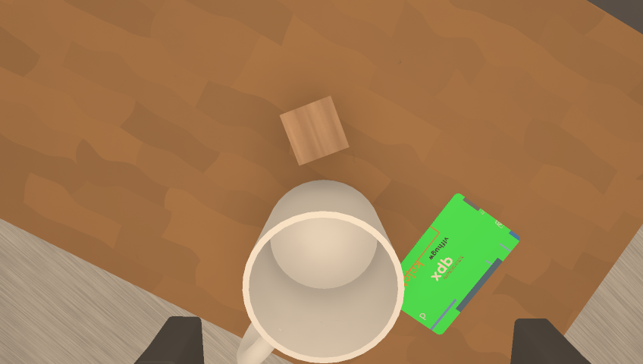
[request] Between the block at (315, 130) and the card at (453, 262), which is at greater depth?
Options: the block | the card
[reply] the card
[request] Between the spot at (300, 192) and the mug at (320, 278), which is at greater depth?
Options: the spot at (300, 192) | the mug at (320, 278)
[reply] the mug at (320, 278)
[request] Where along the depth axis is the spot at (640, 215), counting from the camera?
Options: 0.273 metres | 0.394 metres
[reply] 0.273 metres
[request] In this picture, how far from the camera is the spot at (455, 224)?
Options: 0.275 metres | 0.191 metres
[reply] 0.275 metres
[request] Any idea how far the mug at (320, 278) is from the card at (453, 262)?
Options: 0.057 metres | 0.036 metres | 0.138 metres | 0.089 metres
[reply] 0.089 metres
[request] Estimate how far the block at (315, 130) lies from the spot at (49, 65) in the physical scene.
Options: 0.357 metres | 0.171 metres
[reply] 0.171 metres
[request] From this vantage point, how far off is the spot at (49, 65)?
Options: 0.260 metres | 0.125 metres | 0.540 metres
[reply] 0.260 metres
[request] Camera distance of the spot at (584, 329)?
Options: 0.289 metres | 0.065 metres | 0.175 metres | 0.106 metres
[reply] 0.289 metres
